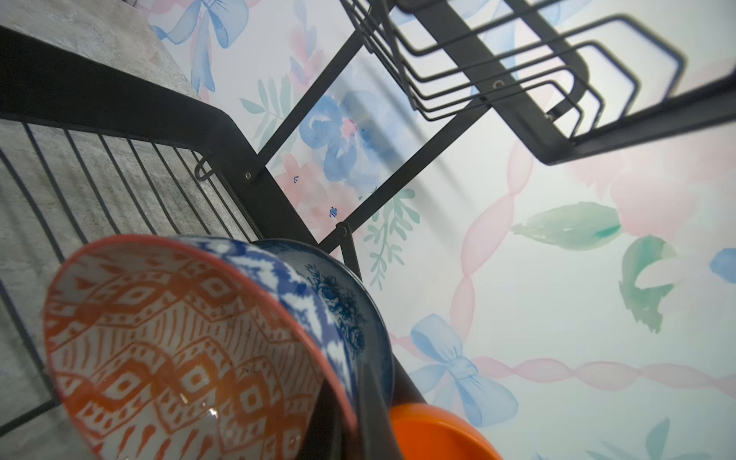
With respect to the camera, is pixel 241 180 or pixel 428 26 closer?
pixel 428 26

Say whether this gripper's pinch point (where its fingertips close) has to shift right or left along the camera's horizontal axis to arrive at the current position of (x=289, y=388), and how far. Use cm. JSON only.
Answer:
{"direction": "left", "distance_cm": 2.7}

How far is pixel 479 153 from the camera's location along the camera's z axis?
10.97 inches

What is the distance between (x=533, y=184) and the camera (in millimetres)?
266

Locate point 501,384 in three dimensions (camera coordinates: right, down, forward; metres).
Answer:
(0.178, 0.169, 0.299)

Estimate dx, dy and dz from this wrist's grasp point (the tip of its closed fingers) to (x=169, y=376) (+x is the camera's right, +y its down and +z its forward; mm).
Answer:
(-83, 14, 26)

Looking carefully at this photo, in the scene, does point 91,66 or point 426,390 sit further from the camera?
point 426,390

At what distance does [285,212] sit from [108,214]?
0.397ft

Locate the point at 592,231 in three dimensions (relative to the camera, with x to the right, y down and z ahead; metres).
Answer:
(0.242, 0.002, 0.255)

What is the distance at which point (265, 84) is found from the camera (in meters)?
0.347

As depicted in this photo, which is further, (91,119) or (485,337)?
(485,337)

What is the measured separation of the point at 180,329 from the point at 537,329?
0.332 m

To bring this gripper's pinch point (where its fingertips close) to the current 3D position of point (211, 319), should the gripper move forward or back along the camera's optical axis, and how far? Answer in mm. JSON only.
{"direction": "forward", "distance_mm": 31}

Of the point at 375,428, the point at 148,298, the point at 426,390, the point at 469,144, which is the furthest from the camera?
the point at 426,390

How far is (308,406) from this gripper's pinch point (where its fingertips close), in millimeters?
36

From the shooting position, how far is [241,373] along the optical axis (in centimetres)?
12.9

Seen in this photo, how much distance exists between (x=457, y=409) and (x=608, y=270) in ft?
0.718

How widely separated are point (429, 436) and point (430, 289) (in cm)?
16.5

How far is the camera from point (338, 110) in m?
0.321

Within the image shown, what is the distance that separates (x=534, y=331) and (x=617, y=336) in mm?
71

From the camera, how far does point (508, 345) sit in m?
0.292

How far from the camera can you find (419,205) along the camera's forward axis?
0.999 feet

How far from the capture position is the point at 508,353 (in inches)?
11.52

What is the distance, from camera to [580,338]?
0.269 m

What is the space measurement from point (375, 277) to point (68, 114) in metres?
0.297

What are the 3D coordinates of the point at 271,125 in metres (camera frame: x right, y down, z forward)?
(-0.105, -0.133, 0.351)

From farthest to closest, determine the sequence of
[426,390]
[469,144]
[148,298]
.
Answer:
[426,390], [469,144], [148,298]
